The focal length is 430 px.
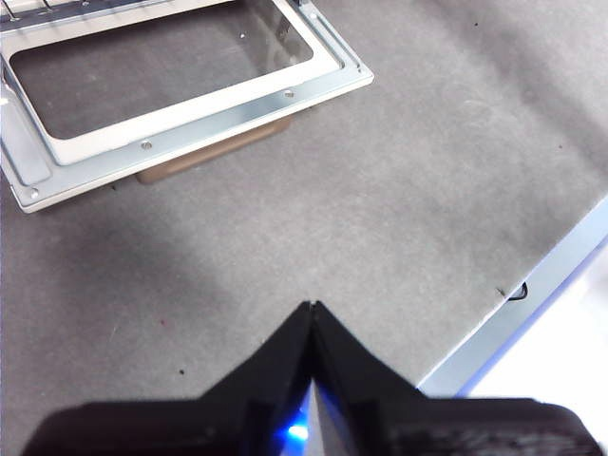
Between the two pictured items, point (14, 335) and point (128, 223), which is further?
point (128, 223)

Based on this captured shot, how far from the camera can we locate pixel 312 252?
13.86 inches

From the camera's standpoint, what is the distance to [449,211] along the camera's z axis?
0.41m

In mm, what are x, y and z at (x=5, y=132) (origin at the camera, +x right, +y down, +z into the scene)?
(-204, -64, 288)

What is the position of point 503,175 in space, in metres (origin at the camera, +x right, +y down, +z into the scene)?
(0.196, -0.054, 0.441)

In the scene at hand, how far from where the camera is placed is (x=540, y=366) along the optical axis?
0.36 metres

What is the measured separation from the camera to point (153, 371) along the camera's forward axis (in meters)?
0.29

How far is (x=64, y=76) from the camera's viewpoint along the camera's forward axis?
1.201ft

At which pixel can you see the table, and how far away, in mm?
(399,189), 402 mm

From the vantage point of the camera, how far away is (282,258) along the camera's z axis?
1.126 feet

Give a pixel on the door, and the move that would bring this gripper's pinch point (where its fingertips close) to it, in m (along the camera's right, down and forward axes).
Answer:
(191, 104), offset (-0.094, -0.126, 0.213)

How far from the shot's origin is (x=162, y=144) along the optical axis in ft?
1.03

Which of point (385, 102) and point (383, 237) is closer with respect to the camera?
point (383, 237)

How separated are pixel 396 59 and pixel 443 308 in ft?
0.92

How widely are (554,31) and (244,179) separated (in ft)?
1.59

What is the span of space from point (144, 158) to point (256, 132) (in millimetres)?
113

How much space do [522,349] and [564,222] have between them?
148 mm

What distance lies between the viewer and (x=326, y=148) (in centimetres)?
40.2

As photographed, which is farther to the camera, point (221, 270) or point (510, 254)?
point (510, 254)
